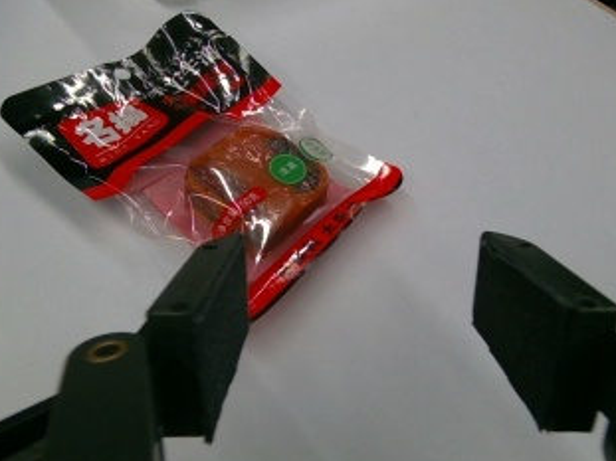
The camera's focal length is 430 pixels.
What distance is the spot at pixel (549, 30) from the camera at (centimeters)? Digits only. 34.1
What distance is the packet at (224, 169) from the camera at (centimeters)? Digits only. 20.4
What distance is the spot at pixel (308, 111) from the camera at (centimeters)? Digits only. 25.5
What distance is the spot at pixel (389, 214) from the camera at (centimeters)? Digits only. 22.1
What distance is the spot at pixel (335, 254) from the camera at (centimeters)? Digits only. 20.5
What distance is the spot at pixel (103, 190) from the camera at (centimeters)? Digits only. 20.4
